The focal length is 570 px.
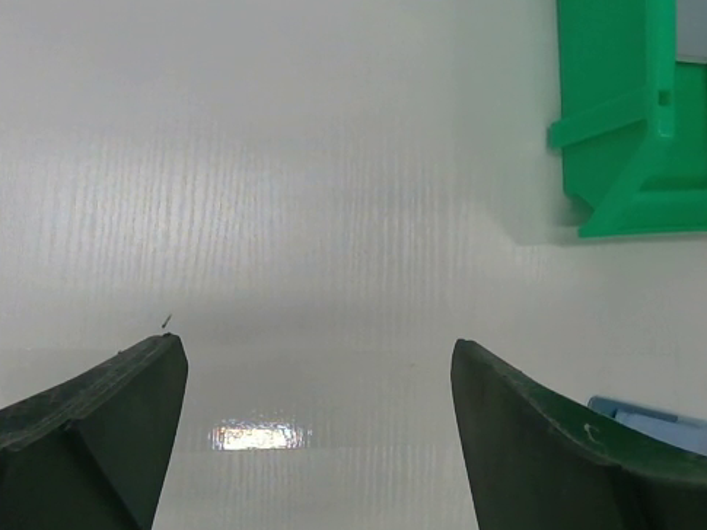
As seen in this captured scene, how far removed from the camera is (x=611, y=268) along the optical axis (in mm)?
325

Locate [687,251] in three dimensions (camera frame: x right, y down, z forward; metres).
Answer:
(0.195, -0.008, 0.339)

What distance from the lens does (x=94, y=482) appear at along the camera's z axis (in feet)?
0.30

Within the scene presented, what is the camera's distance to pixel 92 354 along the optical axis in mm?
252

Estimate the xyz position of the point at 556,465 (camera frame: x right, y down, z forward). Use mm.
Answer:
(28, 28, 78)

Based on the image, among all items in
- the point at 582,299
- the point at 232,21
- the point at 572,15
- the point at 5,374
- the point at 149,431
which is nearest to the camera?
the point at 149,431

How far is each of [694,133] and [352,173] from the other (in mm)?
207

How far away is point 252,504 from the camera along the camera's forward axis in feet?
0.89

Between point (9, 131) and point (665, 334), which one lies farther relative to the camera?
point (665, 334)

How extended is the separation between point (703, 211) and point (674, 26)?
0.10m

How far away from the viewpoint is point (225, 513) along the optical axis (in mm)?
266

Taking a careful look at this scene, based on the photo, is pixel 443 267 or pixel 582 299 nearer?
pixel 443 267

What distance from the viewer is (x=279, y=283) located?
27.5 centimetres

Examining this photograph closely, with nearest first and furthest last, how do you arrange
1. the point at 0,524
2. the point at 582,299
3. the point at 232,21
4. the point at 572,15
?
the point at 0,524 → the point at 232,21 → the point at 572,15 → the point at 582,299

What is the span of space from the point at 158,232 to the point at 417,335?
137mm

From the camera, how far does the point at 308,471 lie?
277mm

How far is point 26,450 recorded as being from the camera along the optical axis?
2.88 inches

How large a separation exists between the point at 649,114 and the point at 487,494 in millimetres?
196

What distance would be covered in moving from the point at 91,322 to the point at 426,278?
0.16 metres

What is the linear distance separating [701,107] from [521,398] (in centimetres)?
31.7

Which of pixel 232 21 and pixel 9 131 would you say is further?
pixel 232 21

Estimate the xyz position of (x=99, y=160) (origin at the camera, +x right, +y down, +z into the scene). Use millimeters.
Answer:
(-115, -47, 254)

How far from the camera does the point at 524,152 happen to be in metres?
0.31
